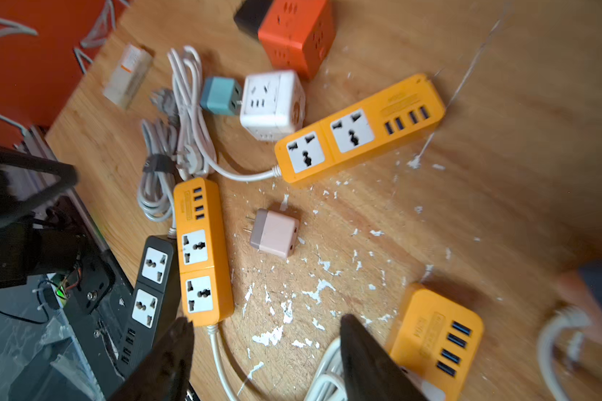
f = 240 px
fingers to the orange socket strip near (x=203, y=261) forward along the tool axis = 6.0 inches.
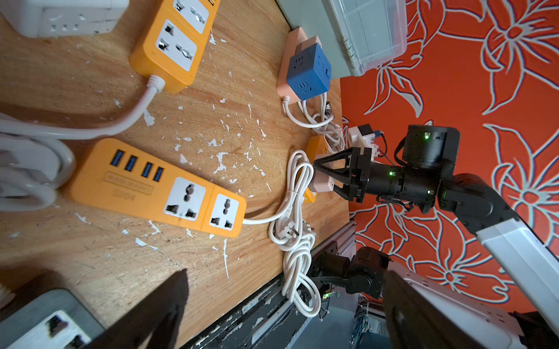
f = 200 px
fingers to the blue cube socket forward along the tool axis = 11.8 inches.
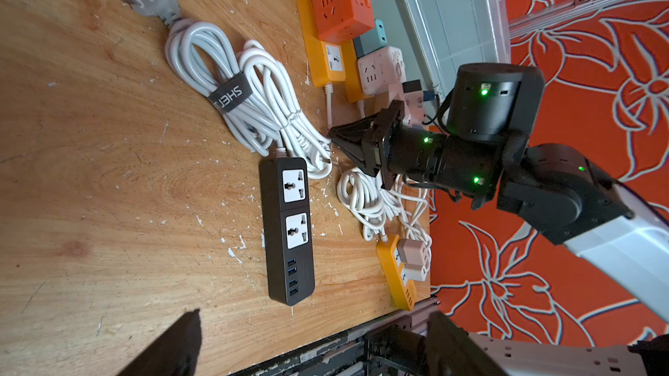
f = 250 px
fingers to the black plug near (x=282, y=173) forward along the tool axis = 7.7 inches.
